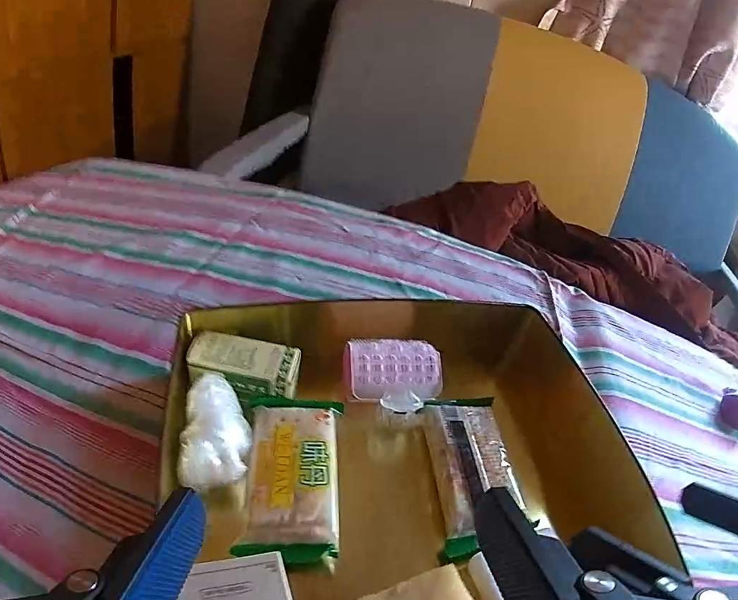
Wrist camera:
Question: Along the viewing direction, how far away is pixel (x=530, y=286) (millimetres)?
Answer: approximately 481mm

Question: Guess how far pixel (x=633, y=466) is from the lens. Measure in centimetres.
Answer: approximately 23.2cm

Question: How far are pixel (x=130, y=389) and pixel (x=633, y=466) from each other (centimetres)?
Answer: approximately 34.9cm

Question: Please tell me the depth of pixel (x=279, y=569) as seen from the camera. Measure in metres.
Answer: approximately 0.149m

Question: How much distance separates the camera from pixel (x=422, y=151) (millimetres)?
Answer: approximately 963mm

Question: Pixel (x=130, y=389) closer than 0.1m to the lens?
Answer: no

